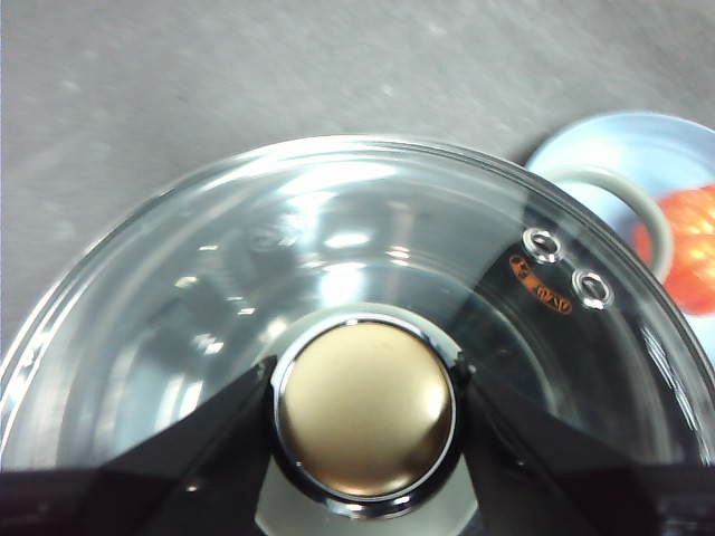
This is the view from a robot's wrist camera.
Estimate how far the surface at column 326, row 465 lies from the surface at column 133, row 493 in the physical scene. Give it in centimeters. 4.6
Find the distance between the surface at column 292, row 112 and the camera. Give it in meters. 0.391
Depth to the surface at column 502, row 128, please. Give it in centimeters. 38.9
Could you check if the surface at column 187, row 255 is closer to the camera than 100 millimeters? Nope
